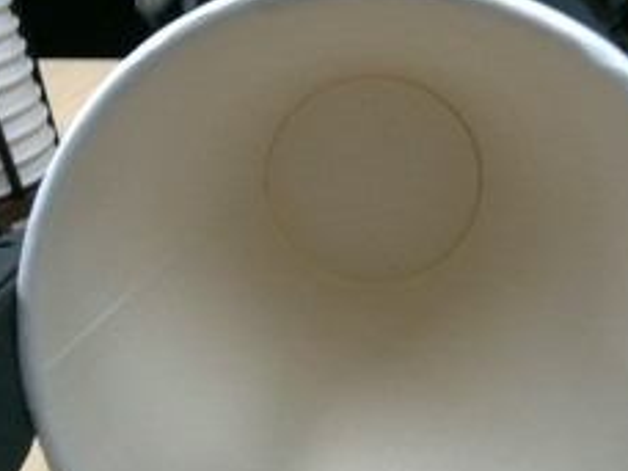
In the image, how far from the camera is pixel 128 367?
8.3 centimetres

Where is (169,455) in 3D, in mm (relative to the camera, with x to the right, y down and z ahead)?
(-20, 30, 83)

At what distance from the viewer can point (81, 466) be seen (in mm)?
72

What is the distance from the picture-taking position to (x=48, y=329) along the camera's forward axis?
0.229 feet

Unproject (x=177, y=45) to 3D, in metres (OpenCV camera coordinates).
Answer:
(-0.014, -0.019, 0.059)

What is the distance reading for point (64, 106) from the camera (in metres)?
0.490

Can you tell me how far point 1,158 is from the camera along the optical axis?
33.0cm

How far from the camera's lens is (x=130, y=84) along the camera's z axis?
0.060 m

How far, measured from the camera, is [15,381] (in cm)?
7.0

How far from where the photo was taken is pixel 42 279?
67 millimetres

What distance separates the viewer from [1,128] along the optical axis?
322 millimetres
